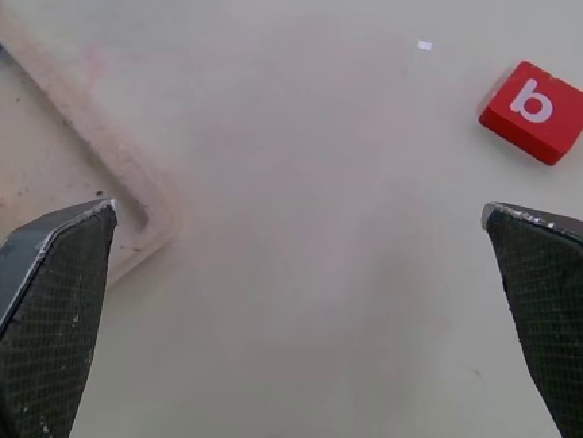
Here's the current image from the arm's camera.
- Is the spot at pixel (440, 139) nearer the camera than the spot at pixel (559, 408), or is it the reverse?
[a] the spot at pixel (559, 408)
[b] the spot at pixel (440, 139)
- a
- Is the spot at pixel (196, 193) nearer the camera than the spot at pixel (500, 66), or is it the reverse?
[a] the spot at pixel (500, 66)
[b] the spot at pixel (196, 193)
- b
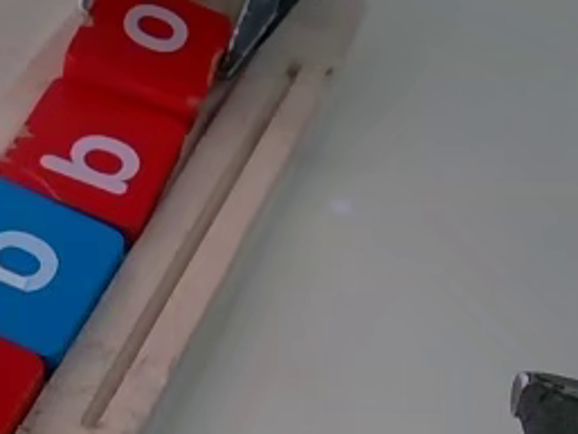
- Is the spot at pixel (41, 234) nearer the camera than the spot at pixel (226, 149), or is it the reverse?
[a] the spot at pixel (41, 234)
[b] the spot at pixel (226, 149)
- a
